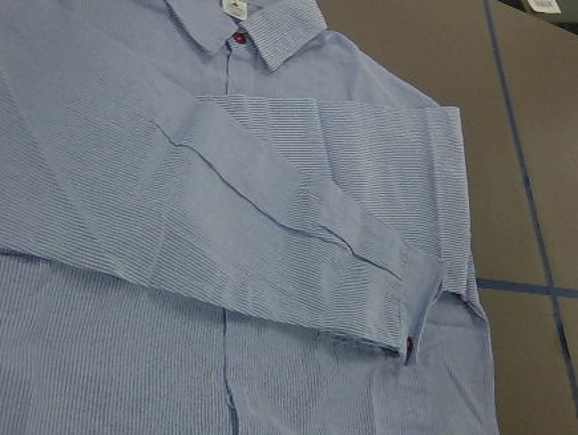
### Depth to the spot at pixel (553, 303), please. Reply in plain English.
The estimated depth of the spot at pixel (553, 303) from the camera is 68.7 cm.

### Order the spot at pixel (282, 81) and the spot at pixel (75, 306) by distance to the camera: which is closest? Reply in plain English.
Comparing the spot at pixel (282, 81) and the spot at pixel (75, 306), the smaller distance from the camera belongs to the spot at pixel (75, 306).

### Give me the depth of the spot at pixel (501, 124). Reply in plain English.
The camera sees the spot at pixel (501, 124) at a depth of 75.6 cm.

### Need depth of the spot at pixel (225, 61) from the camera. Reply in plain English.
The camera sees the spot at pixel (225, 61) at a depth of 55.1 cm.

### Depth to the spot at pixel (221, 331), please. Reply in plain English.
Relative to the camera, the spot at pixel (221, 331) sits at a depth of 45.4 cm.

### Compute the depth of the spot at pixel (346, 397) in camera coordinates. Reply in plain English.
The camera depth at the spot at pixel (346, 397) is 49.3 cm.

